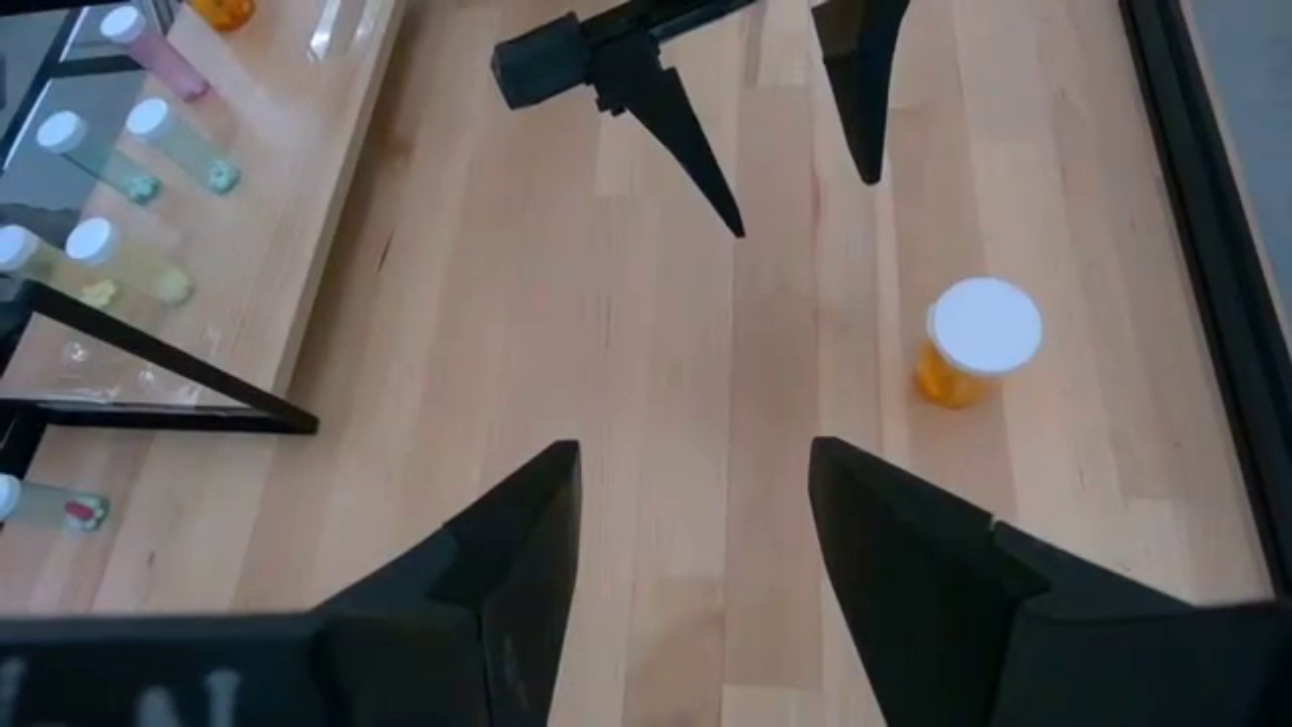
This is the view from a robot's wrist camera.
Query: Which way, right or left, should you tell someone standing in front of the camera and facing it to turn so the pink bottle at x=186, y=79 is straight ahead?
Result: right
Query: Suppose a robot must pull the pink bottle at x=186, y=79, not push it, so it ends up further off-centre in the image. Which side of the pink bottle at x=186, y=79 should the gripper hold, left or right?
Result: left
Query: A robot reported the pink bottle at x=186, y=79 as the less distant object compared with the white cap at x=984, y=316. Was that report accurate?
Result: no
Query: If this photo were mirrored left to right, would the white cap at x=984, y=316 end up on the right half?
Result: no
Query: A horizontal line sweeps up the photo from the bottom edge. Which of the pink bottle at x=186, y=79 or the white cap at x=984, y=316 does it touch first?
Result: the white cap
